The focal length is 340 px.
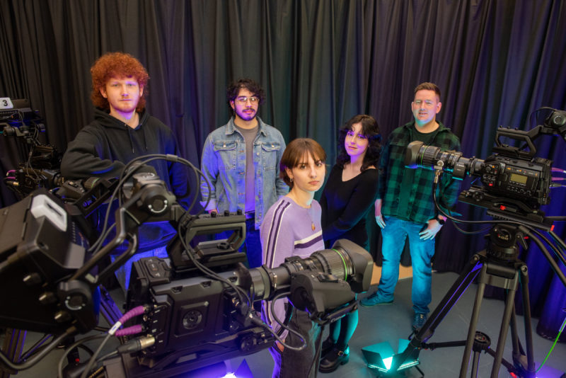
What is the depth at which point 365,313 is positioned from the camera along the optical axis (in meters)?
2.65

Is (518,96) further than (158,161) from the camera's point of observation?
Yes

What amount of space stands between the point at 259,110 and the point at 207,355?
2471 mm

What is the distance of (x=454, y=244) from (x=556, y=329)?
999 millimetres

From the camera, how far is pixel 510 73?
277 cm

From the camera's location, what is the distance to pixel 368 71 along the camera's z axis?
327 cm

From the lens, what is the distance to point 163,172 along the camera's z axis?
2.09 meters

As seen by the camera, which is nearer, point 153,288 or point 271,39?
point 153,288

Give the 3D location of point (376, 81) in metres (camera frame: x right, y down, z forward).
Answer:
(0.91, -1.04, 3.27)

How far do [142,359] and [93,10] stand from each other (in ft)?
8.69

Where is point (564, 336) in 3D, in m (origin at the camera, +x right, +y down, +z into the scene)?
(2.04, 1.07, 2.45)

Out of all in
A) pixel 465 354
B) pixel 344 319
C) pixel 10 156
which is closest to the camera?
pixel 465 354

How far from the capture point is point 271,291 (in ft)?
3.19

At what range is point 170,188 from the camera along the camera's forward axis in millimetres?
2248

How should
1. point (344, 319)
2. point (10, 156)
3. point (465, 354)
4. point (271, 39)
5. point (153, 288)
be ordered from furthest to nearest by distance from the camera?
point (271, 39), point (10, 156), point (344, 319), point (465, 354), point (153, 288)

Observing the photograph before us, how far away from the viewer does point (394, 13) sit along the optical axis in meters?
3.11

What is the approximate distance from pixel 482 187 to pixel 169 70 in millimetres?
2398

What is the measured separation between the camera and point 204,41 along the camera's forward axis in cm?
278

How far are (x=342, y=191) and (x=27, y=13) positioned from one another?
8.23 ft

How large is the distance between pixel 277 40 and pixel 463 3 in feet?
5.32

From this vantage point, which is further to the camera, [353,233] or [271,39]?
[271,39]

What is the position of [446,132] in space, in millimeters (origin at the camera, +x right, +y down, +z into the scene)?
(1136, -395, 2344)

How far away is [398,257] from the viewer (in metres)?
2.65
